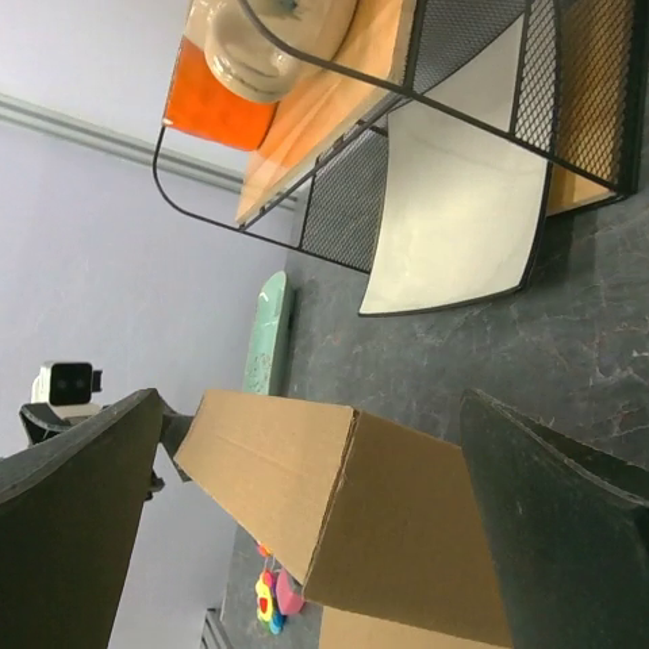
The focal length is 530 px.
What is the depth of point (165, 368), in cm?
87.1
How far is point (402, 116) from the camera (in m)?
0.514
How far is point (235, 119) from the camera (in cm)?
44.7
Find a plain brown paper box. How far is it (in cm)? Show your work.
Position in the image: (360, 500)
Endpoints: (330, 606), (374, 416)
Size in the image = sqrt((374 - 330)^2 + (606 - 416)^2) = 195 px
Physical size ≈ 6.2 cm
Depth = focal length * physical size / size in the image = 530 * 6.2 / 195 = 16.9 cm
